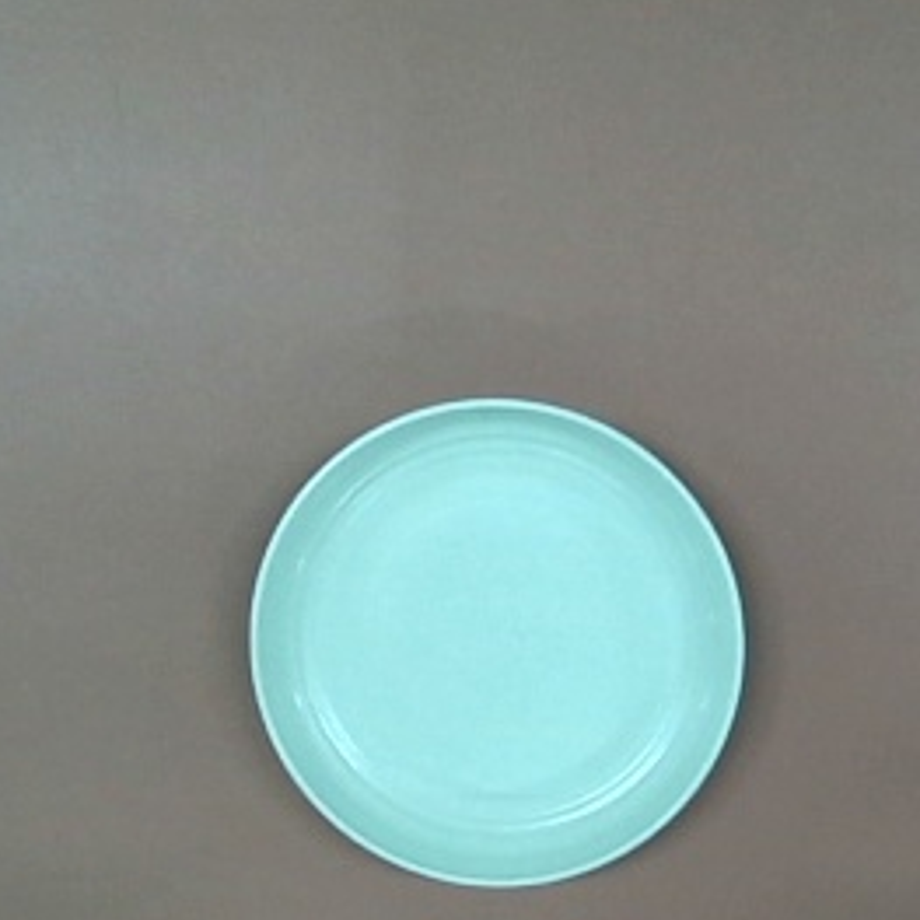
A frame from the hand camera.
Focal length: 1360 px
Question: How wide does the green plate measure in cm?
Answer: 20.0 cm.

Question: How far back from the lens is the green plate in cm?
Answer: 56.5 cm.

